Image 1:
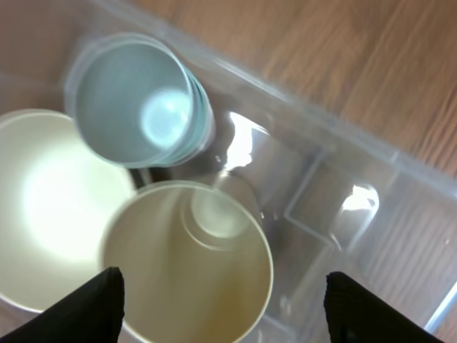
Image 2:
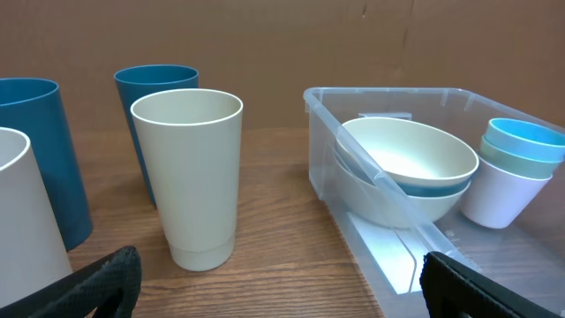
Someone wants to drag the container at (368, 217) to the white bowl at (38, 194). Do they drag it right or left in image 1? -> left
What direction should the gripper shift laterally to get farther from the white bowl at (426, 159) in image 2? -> left
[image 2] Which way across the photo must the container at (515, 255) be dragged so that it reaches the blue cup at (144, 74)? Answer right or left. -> left
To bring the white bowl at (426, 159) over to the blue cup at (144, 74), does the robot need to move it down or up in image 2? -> up
